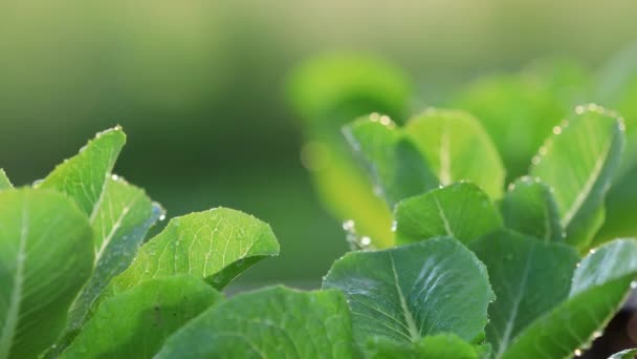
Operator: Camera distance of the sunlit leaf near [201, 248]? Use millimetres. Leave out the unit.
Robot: 725
